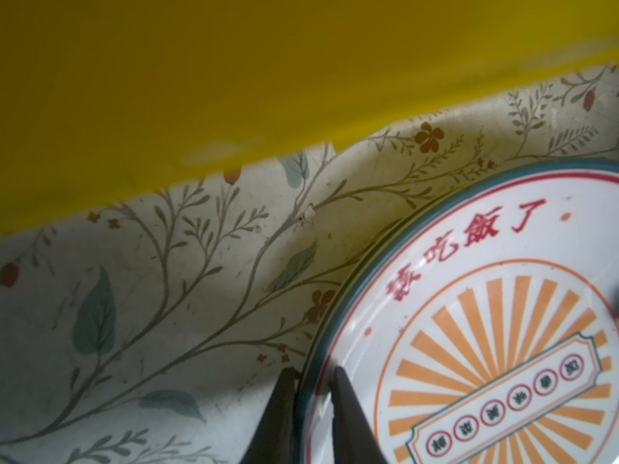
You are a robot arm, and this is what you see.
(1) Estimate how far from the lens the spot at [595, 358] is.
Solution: The image puts the spot at [595, 358] at a depth of 0.134 metres.
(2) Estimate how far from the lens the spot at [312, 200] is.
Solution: The image puts the spot at [312, 200] at a depth of 0.113 metres.
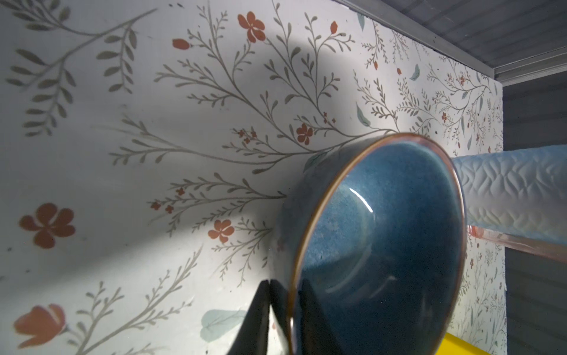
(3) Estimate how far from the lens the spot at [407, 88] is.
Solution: The image puts the spot at [407, 88] at a depth of 0.237 metres.
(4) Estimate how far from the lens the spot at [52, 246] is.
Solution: The image puts the spot at [52, 246] at a depth of 0.086 metres.
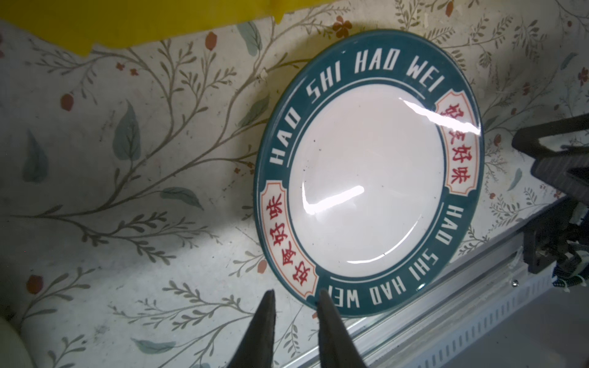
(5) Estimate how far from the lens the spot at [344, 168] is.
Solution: The image puts the spot at [344, 168] at a depth of 0.166 metres.
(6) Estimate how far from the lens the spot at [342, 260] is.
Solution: The image puts the spot at [342, 260] at a depth of 0.177 metres.
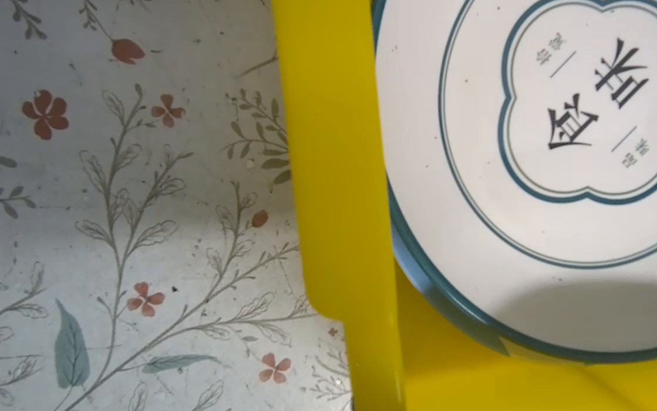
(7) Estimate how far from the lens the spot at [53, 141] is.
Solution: The image puts the spot at [53, 141] at a depth of 0.179 metres.
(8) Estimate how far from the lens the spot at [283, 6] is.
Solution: The image puts the spot at [283, 6] at a depth of 0.085 metres.
